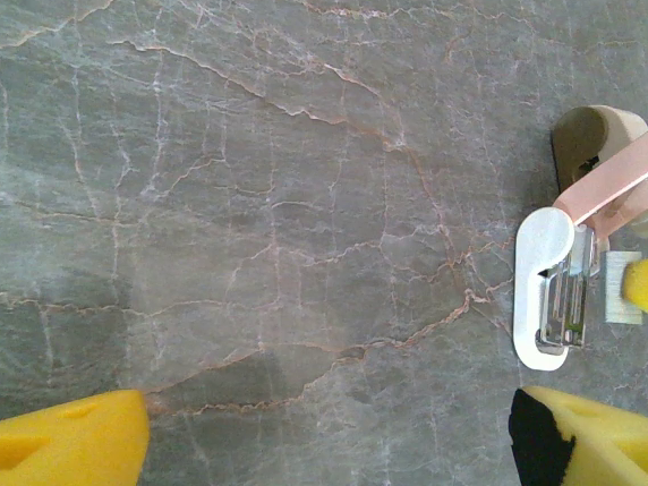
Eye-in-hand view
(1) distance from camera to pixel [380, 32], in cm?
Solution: 17.7
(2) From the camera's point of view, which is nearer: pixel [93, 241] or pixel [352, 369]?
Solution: pixel [93, 241]
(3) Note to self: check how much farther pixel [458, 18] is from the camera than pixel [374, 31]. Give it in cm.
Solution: 2.6
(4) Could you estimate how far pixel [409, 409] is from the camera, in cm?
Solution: 15.6
